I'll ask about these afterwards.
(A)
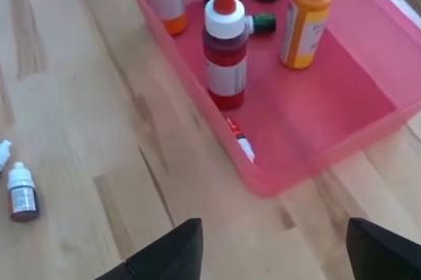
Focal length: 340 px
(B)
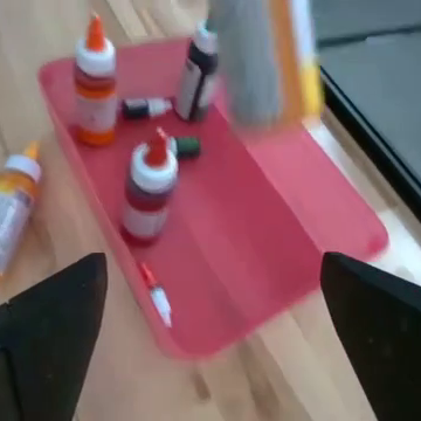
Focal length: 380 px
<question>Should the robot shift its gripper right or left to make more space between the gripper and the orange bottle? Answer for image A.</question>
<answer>Left</answer>
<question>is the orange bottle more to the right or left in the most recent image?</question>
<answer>Left</answer>
